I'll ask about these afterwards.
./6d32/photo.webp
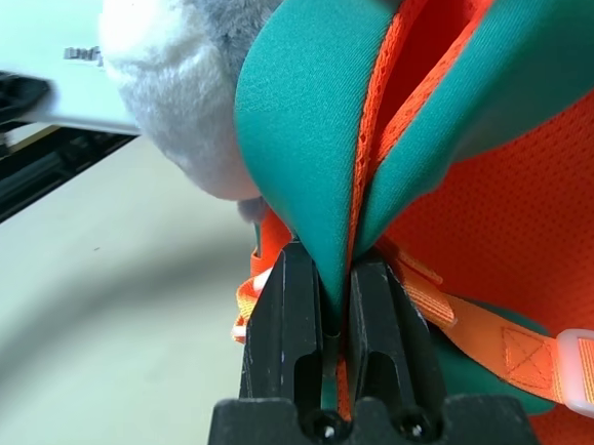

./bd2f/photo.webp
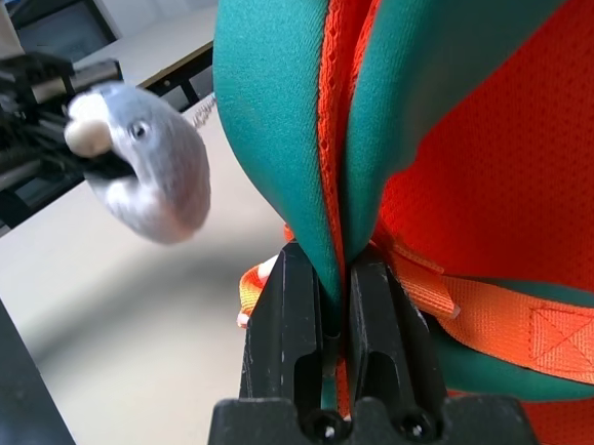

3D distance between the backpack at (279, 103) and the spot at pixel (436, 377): 69 mm
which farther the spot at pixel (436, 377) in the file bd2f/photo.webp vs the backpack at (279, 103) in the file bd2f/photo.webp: the backpack at (279, 103) in the file bd2f/photo.webp
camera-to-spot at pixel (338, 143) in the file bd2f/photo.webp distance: 95 mm
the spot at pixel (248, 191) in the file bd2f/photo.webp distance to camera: 475 mm
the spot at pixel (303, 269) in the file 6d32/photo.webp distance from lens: 97 mm
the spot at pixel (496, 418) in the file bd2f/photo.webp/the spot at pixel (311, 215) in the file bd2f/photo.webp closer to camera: the spot at pixel (496, 418) in the file bd2f/photo.webp
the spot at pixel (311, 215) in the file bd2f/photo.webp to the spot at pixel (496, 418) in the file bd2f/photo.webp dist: 55 mm
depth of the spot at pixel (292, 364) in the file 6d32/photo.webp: 75 mm
